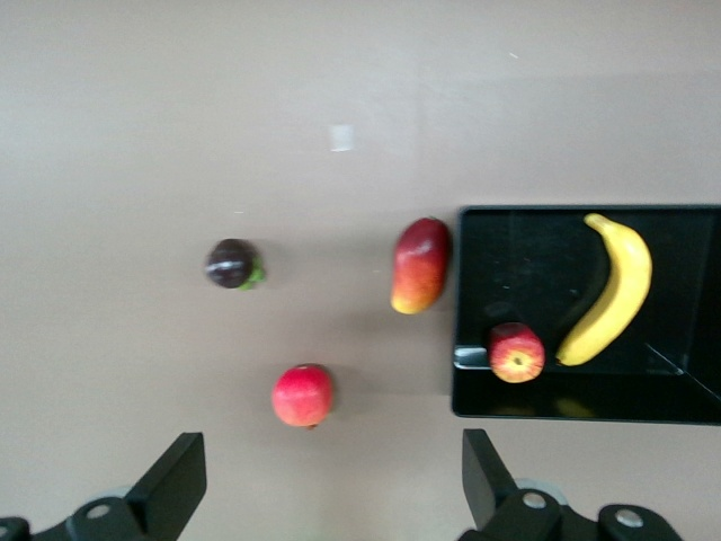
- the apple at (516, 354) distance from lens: 514 mm
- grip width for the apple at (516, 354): 63 mm
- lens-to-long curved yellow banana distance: 501 mm
